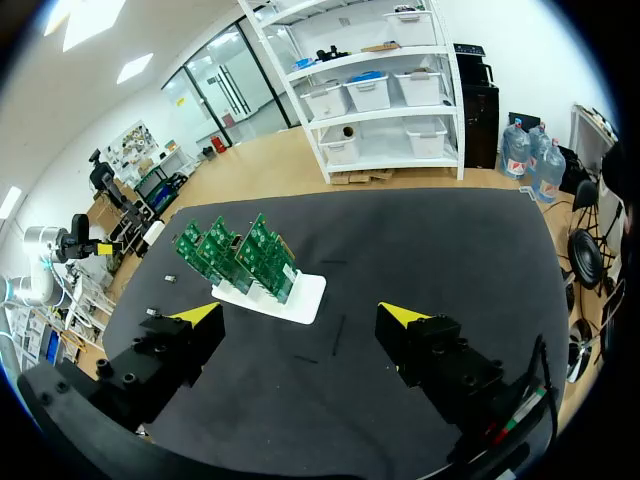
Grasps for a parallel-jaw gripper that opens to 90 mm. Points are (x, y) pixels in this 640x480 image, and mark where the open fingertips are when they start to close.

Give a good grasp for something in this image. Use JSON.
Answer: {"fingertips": [[242, 281], [275, 224]]}

